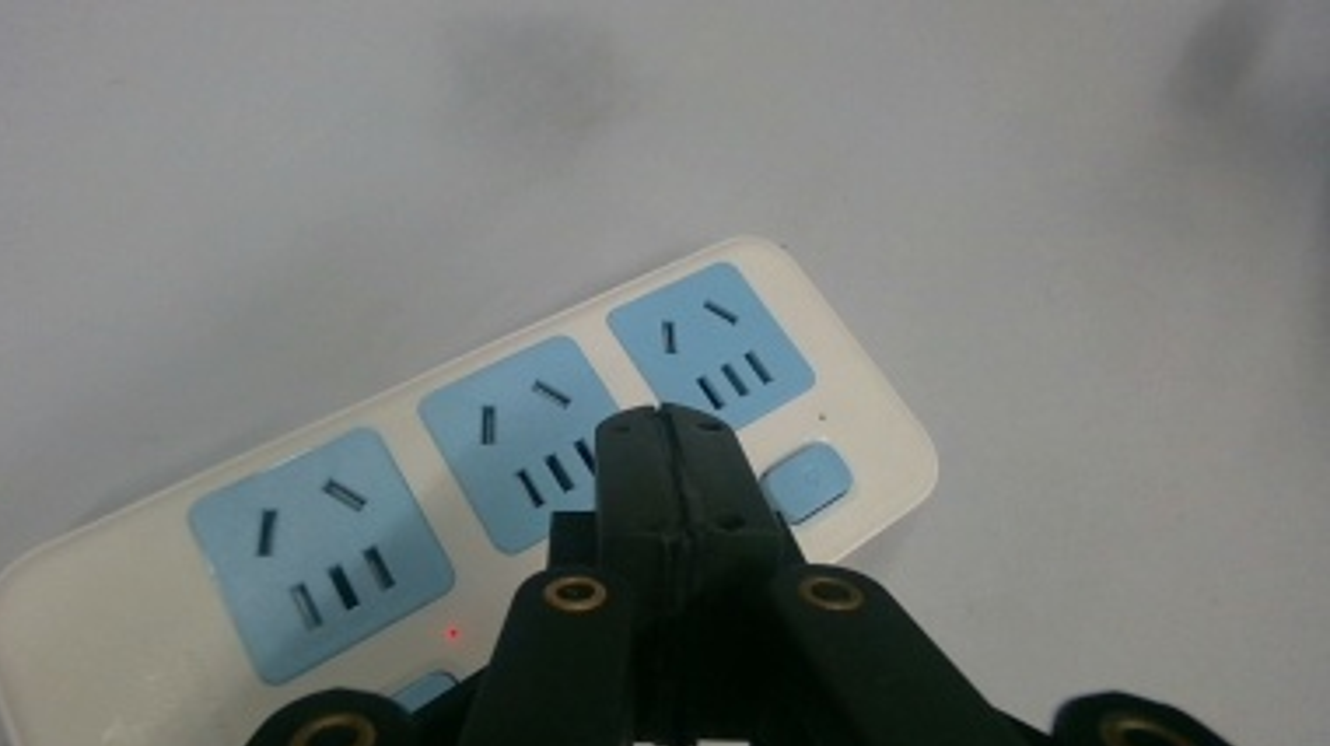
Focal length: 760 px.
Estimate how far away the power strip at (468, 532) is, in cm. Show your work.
Physical size ≈ 16.6 cm
Edges: (8, 727), (869, 363)
Apparent size = √((869 − 8)² + (727 − 363)²) = 935 px
Distance from the camera = focal length × physical size ÷ apparent size = 760 × 16.6 ÷ 935 = 13.5 cm
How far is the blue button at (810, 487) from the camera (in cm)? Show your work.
Physical size ≈ 1.1 cm
Edges: (790, 456), (823, 506)
Apparent size = √((823 − 790)² + (506 − 456)²) = 60 px
Distance from the camera = focal length × physical size ÷ apparent size = 760 × 1.1 ÷ 60 = 13.9 cm
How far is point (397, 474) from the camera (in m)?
0.135
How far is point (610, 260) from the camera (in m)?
0.201
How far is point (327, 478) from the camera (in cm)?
13.3
